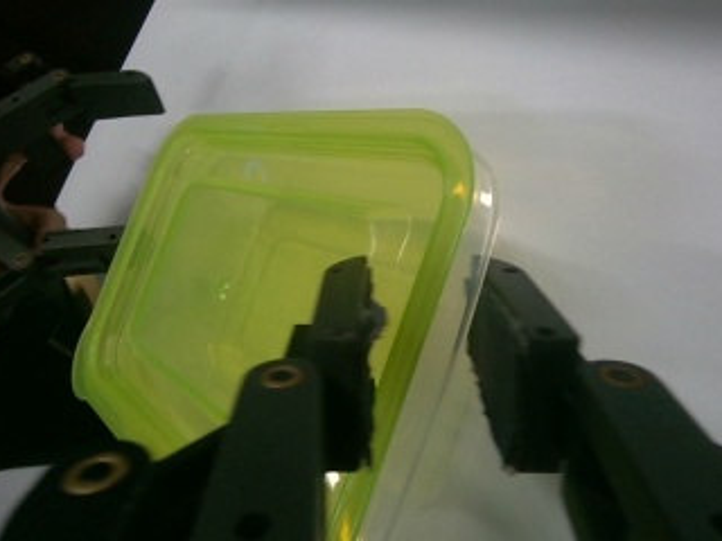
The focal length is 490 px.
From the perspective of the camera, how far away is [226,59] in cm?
29.7

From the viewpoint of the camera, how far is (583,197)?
5.23 inches

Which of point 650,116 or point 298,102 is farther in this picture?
point 298,102

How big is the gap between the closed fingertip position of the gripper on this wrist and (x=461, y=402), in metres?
0.045

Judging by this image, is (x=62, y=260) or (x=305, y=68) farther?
(x=305, y=68)

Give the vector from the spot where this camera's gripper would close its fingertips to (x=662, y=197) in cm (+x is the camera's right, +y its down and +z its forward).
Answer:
(6.2, -2.5, 0.7)

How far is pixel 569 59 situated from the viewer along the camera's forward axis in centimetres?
14.6

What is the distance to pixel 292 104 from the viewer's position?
239 mm

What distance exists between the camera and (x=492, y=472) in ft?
0.430

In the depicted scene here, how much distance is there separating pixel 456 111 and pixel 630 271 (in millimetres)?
83

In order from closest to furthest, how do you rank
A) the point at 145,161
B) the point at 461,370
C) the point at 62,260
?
the point at 461,370, the point at 62,260, the point at 145,161

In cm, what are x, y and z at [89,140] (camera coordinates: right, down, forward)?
(-22.8, -10.9, 41.8)

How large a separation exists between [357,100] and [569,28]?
8.8 centimetres

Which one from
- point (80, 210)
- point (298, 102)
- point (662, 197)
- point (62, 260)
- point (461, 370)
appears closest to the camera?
point (662, 197)

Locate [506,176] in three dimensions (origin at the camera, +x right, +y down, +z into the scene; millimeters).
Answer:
(45, -29, 151)

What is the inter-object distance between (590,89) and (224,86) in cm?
21.6

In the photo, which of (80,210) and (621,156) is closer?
(621,156)

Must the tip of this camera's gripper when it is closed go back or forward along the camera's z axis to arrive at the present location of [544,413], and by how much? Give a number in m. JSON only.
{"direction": "back", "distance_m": 0.041}

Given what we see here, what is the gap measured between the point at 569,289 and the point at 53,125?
0.246 metres

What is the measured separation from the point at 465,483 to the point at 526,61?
0.131 meters

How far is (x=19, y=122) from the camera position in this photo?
0.232 metres

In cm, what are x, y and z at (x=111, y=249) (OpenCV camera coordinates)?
(-10.2, -0.9, 20.5)

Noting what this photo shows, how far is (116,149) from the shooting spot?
1.224 feet

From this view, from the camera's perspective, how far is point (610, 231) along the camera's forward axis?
0.126 meters

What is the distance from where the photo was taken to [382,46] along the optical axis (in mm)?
205

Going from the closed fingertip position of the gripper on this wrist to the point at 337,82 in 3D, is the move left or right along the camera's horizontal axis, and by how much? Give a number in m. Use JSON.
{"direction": "left", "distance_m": 0.023}

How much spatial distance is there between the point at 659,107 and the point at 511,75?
5.0cm
